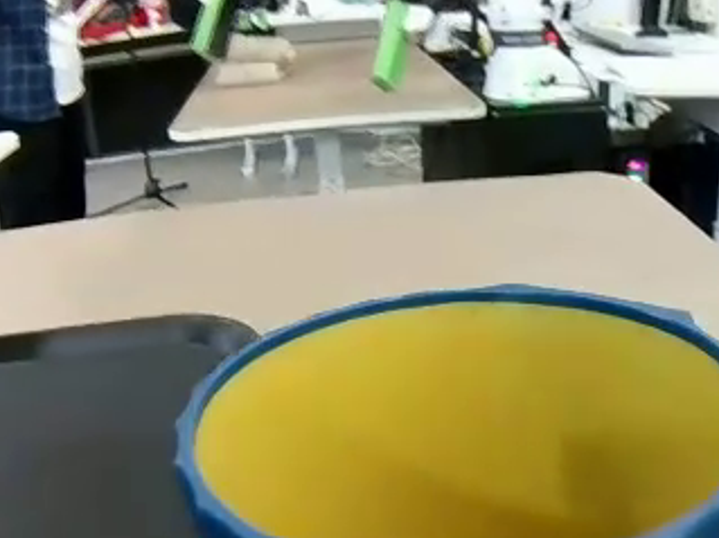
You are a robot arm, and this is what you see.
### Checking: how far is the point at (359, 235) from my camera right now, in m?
0.590 metres

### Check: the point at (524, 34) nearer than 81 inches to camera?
Yep

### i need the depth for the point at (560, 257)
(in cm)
52.9 centimetres

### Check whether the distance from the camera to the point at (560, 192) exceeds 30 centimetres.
Yep

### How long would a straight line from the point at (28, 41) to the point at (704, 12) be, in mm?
4174 millimetres

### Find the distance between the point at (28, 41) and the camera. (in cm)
169.4 centimetres

